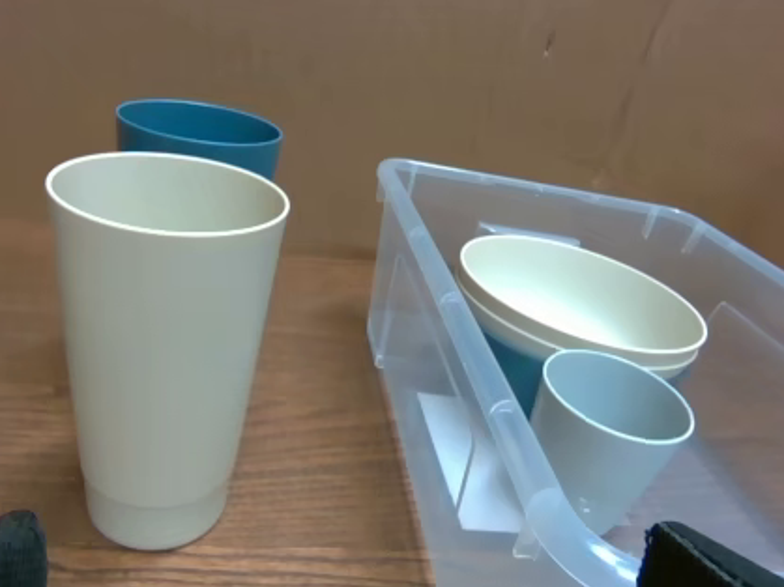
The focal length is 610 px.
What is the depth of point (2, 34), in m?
0.49
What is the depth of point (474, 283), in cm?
38.6
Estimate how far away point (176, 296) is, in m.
0.21
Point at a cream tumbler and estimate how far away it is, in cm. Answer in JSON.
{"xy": [163, 354], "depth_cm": 22.2}
